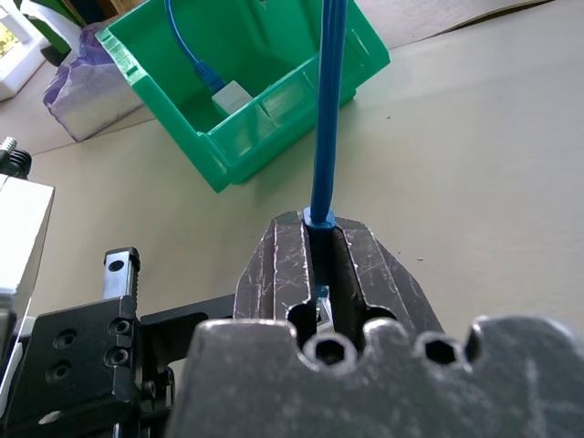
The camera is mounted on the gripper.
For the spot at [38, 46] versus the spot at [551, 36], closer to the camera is the spot at [551, 36].
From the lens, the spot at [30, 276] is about 3in away.
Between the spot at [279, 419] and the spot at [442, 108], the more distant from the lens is the spot at [442, 108].
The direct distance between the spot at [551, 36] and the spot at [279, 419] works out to 10in.
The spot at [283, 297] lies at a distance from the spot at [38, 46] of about 28in.
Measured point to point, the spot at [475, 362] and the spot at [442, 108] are 7in apart.
